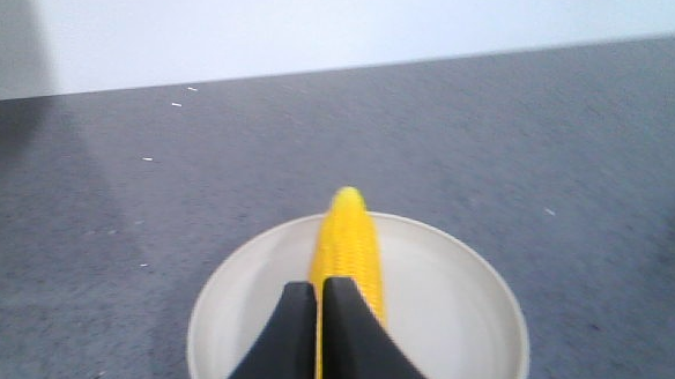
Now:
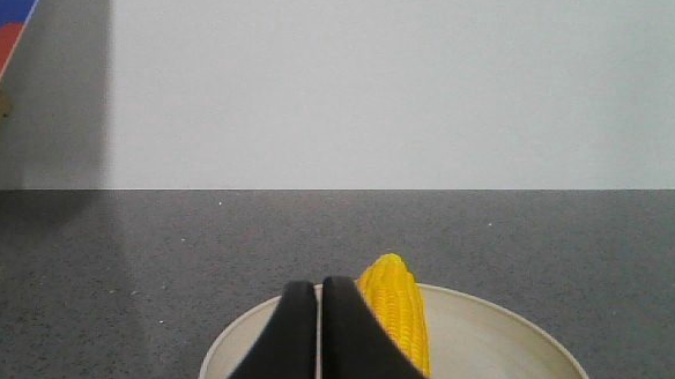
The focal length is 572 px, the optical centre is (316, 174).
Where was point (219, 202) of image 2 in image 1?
[176, 105]
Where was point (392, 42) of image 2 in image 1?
out of view
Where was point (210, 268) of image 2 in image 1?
[180, 194]
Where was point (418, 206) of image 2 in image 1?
[375, 92]
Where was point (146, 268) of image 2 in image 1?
[118, 199]
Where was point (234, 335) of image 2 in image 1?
[213, 294]
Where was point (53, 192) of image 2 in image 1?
[3, 102]
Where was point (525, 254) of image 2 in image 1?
[475, 146]
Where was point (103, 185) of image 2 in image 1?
[54, 90]
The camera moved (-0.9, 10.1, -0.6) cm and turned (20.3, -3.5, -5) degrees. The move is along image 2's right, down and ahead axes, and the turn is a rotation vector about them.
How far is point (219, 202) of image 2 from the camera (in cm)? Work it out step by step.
Same point in image 1: (176, 105)
Lens distortion: small
With the camera's turn undone = (176, 105) rotated by (-20.3, 3.5, 5) degrees = (208, 299)
Shift in y = 299 - 202 = 97 px
Pixels from centre = 299 - 174 = 125 px
Depth = (focal length · move down - pixels from centre · move ahead) / shift = (572 · 10.1 - 125 · (-0.6)) / 97 = (5777.2 - (-75)) / 97 = 5852.2 / 97 = 60.3 cm
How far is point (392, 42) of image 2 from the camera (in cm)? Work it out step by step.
Same point in image 1: out of view, so can't triangulate
Depth ≈ 63.6 cm
